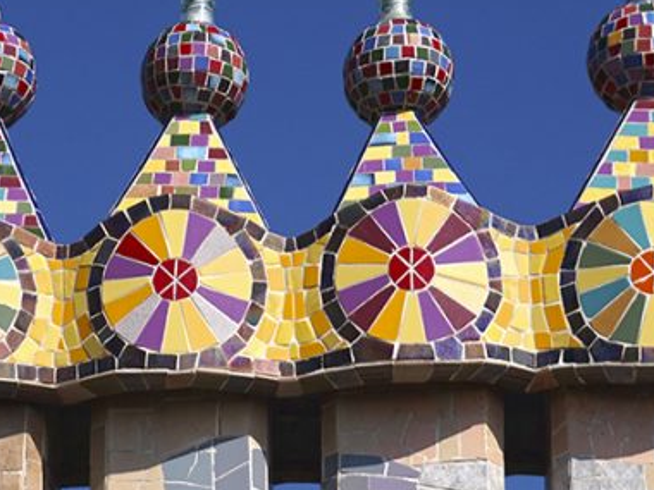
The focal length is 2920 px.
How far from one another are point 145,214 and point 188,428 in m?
1.15

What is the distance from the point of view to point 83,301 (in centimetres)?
1519

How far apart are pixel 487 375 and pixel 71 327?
220 cm

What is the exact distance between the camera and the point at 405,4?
16230mm

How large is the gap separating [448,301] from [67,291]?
202cm

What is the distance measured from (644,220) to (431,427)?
59.9 inches

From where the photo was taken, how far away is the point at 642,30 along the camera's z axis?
52.2ft

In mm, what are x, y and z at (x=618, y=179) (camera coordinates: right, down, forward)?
(1536, -344, 15447)

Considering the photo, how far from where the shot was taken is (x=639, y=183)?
15443mm

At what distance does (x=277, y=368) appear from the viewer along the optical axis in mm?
14989

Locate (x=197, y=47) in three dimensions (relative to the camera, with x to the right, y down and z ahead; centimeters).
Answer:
(-71, -108, 1594)

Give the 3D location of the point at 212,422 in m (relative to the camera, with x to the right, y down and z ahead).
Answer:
(-0.59, 0.92, 15.06)

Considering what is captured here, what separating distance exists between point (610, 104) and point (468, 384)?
202 centimetres

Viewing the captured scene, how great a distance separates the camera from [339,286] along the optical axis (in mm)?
14994

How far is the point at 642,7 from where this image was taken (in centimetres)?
1603

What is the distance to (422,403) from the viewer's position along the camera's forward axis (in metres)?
15.0

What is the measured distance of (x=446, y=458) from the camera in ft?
48.8

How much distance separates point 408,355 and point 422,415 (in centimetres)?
39
